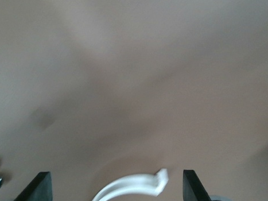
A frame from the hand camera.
how far is the curved white plastic strip located at (125, 191) away from the gripper tips
(in centimetres) Format: JSON
=> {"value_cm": 17.9}
